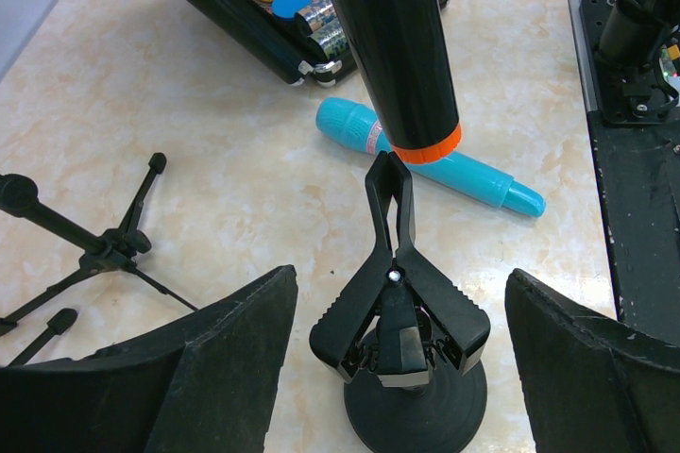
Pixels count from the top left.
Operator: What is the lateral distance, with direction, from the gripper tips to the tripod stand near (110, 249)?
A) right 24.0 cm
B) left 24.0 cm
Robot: B
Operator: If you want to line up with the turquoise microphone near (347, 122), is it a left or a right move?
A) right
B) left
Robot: B
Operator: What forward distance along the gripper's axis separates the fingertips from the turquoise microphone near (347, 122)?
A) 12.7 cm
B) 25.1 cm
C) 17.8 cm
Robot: B
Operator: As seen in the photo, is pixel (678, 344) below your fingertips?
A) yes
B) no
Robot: A
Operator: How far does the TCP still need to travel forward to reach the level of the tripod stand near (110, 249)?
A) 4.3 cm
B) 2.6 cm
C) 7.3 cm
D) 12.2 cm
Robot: D
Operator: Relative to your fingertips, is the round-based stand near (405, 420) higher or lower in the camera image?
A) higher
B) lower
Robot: B
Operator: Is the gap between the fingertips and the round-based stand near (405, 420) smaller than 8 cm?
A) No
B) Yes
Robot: A
